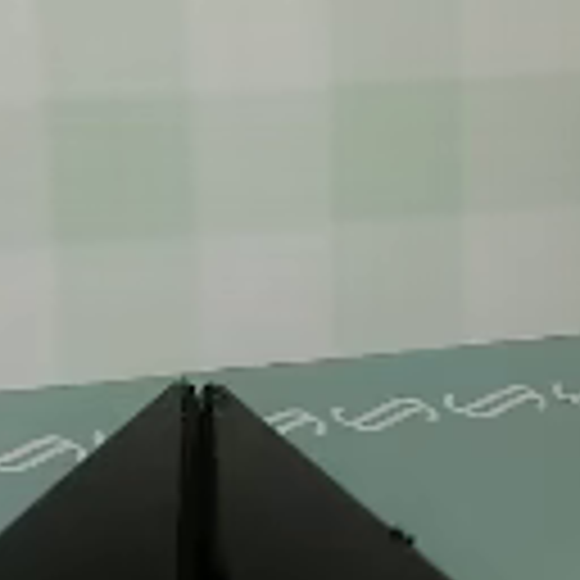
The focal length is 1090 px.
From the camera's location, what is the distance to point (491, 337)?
1.085ft

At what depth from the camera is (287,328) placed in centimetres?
31.5

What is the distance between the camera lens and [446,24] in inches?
12.22

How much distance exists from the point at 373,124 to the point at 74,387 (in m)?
0.113

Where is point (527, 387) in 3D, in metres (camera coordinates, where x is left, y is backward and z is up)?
(-0.072, -0.337, -0.029)

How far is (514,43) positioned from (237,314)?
11.2 cm

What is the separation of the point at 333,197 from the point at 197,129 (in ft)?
0.143

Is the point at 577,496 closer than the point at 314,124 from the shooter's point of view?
No

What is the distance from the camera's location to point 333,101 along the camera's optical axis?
306 mm

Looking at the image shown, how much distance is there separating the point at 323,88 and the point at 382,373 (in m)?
0.085

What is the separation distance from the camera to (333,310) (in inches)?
12.50

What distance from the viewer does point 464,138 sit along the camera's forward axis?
0.317 metres

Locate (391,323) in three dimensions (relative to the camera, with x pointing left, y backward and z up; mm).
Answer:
(-30, -322, -10)

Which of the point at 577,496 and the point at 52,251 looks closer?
the point at 52,251

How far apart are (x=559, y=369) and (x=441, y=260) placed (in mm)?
52

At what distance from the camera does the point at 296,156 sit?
30.7 cm

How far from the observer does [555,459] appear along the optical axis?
343 millimetres

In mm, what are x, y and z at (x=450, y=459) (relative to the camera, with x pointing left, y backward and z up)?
(-48, -335, -51)

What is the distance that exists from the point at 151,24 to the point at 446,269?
0.111 meters

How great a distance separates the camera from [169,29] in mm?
292
